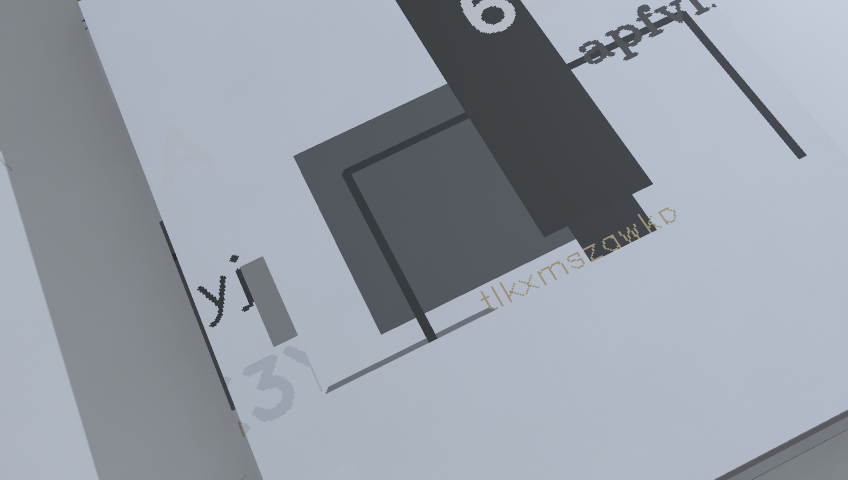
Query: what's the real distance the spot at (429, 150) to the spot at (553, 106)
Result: 2.8 cm
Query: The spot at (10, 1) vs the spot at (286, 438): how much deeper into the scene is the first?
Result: 9.4 cm
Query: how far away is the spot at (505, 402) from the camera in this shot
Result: 18.8 cm
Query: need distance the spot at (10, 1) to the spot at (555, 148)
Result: 16.8 cm
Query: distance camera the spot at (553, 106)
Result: 21.9 cm
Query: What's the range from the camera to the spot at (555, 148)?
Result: 21.3 cm
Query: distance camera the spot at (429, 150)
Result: 21.8 cm
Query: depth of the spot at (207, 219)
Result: 21.8 cm
